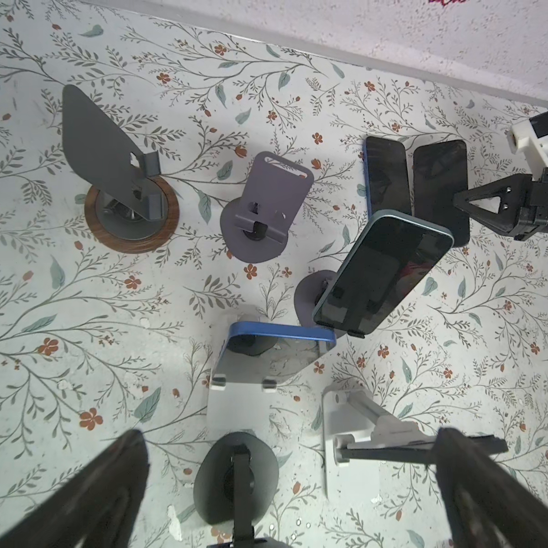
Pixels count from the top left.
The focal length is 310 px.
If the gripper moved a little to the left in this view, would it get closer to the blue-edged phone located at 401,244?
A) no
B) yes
A)
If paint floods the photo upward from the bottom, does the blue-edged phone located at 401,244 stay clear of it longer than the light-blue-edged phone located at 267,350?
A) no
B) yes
B)
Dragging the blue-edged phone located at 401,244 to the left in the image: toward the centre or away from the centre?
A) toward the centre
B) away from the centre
A)
